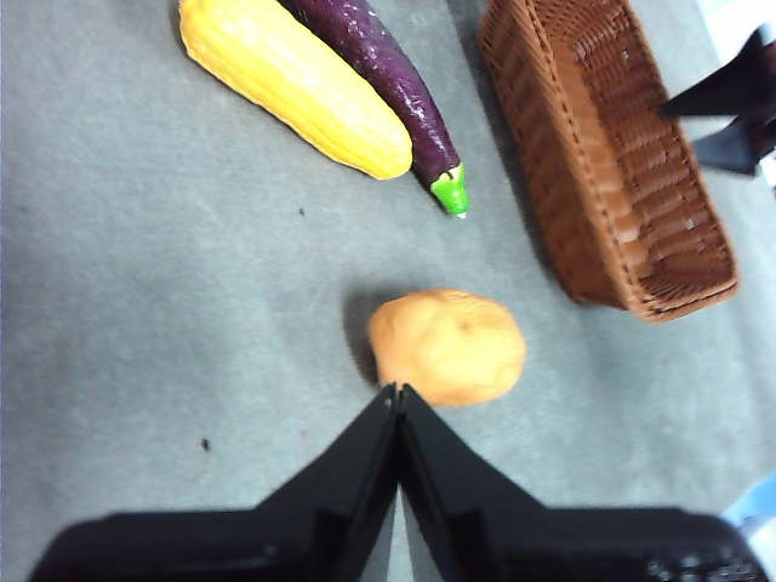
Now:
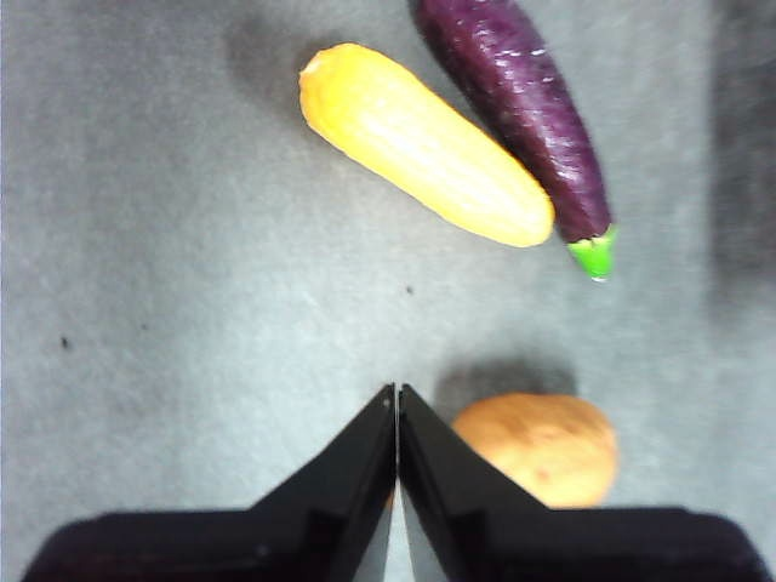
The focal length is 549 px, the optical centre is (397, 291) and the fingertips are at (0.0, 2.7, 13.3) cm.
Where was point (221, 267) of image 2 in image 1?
[110, 163]
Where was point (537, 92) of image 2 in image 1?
[378, 40]
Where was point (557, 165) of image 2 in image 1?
[406, 103]
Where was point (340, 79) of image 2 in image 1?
out of view
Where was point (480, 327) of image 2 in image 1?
[372, 254]
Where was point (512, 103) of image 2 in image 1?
[361, 48]
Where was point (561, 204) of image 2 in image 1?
[417, 142]
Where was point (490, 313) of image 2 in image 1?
[378, 242]
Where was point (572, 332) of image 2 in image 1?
[453, 268]
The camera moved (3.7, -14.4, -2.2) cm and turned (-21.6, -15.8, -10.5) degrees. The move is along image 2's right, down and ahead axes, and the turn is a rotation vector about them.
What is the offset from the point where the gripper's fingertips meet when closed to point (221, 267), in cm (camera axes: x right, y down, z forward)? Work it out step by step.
Match in image 1: (110, 163)
Lens distortion: small
Corrected for the turn = (110, 163) rotated by (21.6, 15.8, 10.5) degrees = (297, -106)
Parallax in y = -106 - 267 = -373 px
Pixels from centre = -106 - 291 = -397 px
Depth = (focal length × move down - pixels from centre × move ahead) / parallax = (549 × (-14.4) - (-397) × (-2.2)) / (-373) = (-7905.6 - 873.4) / (-373) = -8779 / (-373) = 23.5 cm
Right of the camera = (x - centre x) × depth / focal length = (221 - 397) × 23.5 / 549 = -7.5 cm
Down from the camera = (y - centre y) × depth / focal length = (267 - 291) × 23.5 / 549 = -1.0 cm
From the fingertips = (right, down, depth) - fingertips = (-7.5, -1.0, 23.5) - (0.0, 2.7, 13.3) = (-7.5, -3.7, 10.2) cm
If I closed now, would that point be between the fingertips? no
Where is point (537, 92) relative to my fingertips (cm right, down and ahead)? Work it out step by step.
Match in image 1: (378, 40)
Lens distortion: small
Corrected for the turn = (378, 40) rotated by (21.6, 15.8, 10.5) degrees = (641, -287)
Parallax in y = -287 - 92 = -379 px
Pixels from centre = -287 - 291 = -578 px
Depth = (focal length × move down - pixels from centre × move ahead) / parallax = (549 × (-14.4) - (-578) × (-2.2)) / (-379) = (-7905.6 - 1271.6) / (-379) = -9177.2 / (-379) = 24.2 cm
Right of the camera = (x - centre x) × depth / focal length = (537 - 397) × 24.2 / 549 = 6.2 cm
Down from the camera = (y - centre y) × depth / focal length = (92 - 291) × 24.2 / 549 = -8.8 cm
From the fingertips = (right, down, depth) - fingertips = (6.2, -8.8, 24.2) - (0.0, 2.7, 13.3) = (6.2, -11.5, 10.9) cm
If I closed now, would that point be between the fingertips? no
